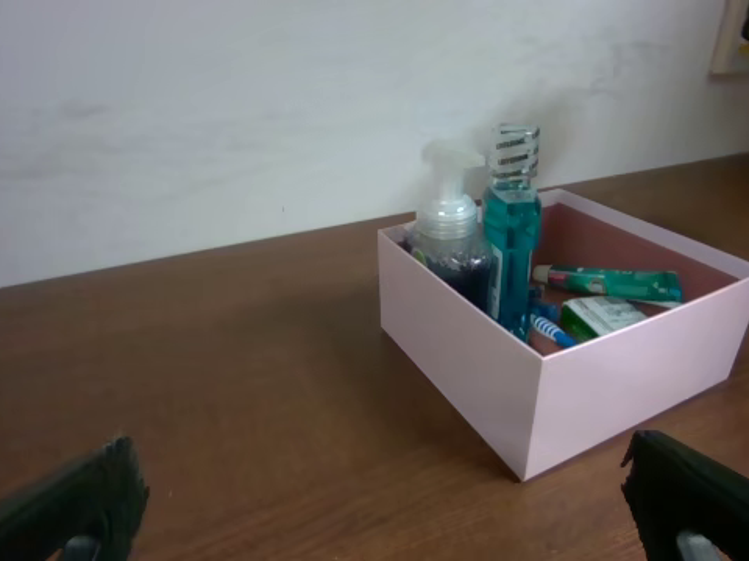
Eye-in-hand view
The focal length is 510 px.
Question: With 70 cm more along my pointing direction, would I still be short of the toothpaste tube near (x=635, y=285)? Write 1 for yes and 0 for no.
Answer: 0

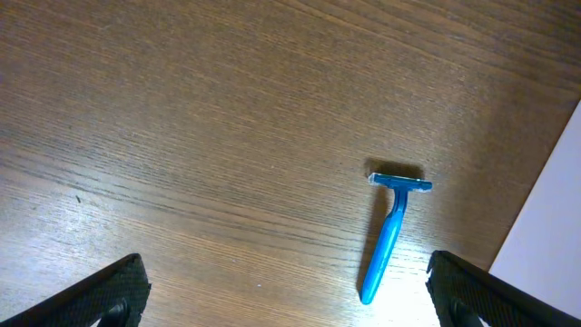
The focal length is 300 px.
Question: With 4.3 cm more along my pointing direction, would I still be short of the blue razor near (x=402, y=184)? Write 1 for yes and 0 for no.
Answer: 1

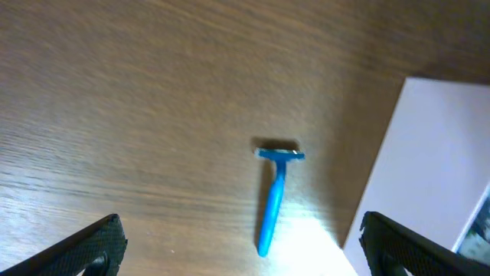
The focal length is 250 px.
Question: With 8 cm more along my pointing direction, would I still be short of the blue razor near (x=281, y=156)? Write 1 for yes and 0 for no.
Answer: 1

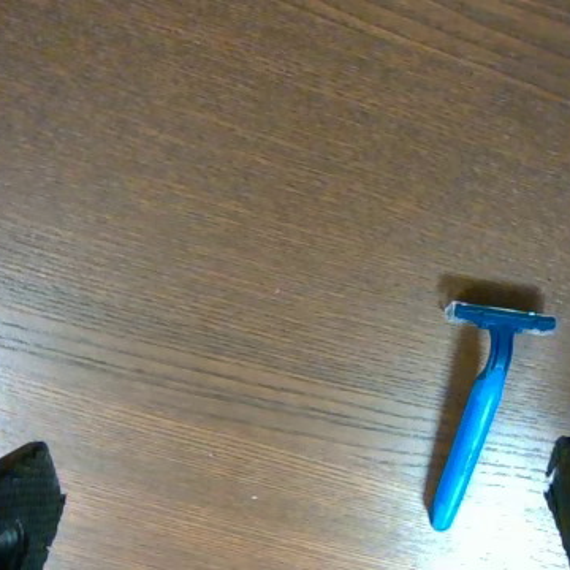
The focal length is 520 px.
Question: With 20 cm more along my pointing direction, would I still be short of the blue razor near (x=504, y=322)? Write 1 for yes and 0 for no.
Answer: 0

